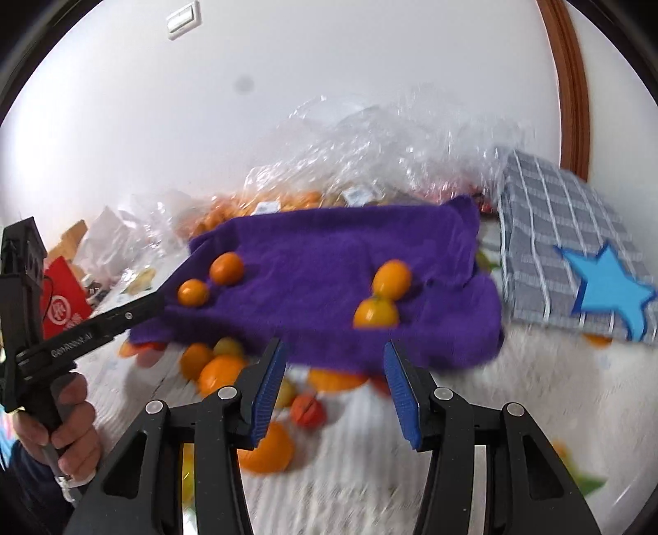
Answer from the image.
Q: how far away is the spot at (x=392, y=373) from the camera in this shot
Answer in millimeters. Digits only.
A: 101
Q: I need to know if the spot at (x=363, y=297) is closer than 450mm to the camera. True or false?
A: true
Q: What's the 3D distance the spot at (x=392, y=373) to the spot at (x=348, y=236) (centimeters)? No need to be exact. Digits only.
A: 24
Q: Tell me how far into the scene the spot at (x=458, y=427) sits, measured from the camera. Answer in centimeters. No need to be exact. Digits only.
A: 6
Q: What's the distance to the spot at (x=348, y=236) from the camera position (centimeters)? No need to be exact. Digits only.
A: 32
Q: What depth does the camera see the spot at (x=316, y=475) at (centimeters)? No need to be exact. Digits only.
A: 12
